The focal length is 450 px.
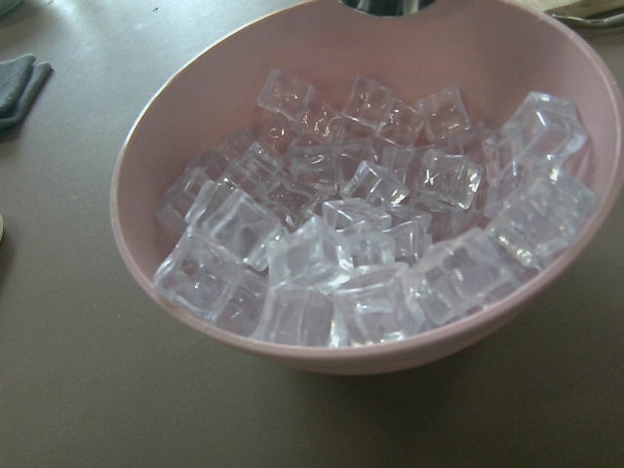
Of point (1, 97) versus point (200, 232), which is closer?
point (200, 232)

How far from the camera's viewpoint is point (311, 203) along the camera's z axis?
0.24 meters

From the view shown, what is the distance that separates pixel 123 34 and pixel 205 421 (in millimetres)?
416

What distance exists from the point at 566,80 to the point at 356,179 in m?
0.10

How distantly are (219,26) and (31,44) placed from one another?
237 mm

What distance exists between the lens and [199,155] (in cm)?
23.4

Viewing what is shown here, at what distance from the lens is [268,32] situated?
0.775ft

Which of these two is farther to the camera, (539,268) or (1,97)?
(1,97)

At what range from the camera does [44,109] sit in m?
0.42

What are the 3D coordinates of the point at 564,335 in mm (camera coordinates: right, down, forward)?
(117, 46, 211)

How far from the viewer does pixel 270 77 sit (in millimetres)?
246

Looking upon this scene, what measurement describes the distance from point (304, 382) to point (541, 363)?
111 mm

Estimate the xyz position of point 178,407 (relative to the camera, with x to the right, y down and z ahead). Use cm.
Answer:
(-6.8, 8.7, 23.1)

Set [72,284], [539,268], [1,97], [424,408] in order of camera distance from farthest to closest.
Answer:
1. [1,97]
2. [72,284]
3. [424,408]
4. [539,268]

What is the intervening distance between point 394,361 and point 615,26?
323 mm

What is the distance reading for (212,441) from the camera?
218 mm

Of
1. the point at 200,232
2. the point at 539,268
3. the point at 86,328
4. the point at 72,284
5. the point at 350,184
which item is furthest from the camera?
the point at 72,284

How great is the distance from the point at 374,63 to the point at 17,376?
10.63 inches

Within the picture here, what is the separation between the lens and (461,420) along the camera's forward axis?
0.657 feet

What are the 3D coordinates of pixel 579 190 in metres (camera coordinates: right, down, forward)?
(0.082, -0.014, 0.139)

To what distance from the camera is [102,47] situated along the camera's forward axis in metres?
0.46

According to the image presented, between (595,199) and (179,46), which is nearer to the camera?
(595,199)

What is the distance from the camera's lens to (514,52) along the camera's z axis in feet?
0.67
